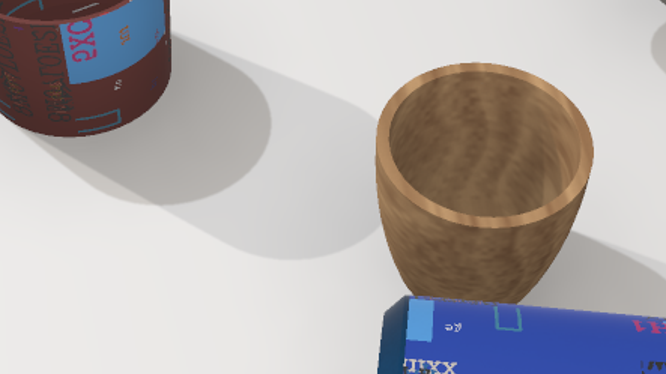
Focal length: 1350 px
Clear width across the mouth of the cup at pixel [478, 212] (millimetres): 46 millimeters
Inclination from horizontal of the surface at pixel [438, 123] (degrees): 85 degrees
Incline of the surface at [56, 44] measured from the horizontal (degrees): 89 degrees
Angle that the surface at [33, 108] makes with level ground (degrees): 87 degrees
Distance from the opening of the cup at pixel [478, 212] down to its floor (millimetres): 44 millimeters
